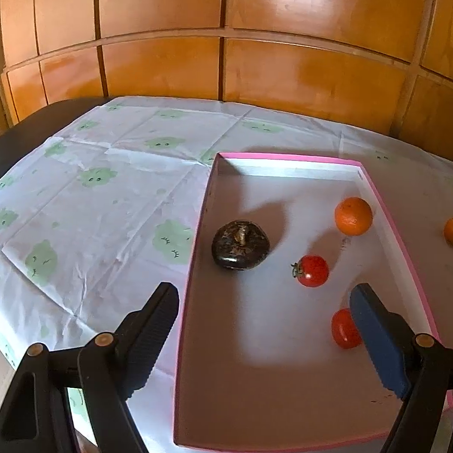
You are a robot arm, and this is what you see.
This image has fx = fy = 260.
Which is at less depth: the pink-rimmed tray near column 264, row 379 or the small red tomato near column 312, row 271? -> The pink-rimmed tray is closer to the camera.
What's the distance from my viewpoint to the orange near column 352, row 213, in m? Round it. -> I'd say 0.24 metres.
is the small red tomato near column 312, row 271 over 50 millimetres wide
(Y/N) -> N
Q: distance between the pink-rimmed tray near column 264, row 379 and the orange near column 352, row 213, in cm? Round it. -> It comes to 17 centimetres.
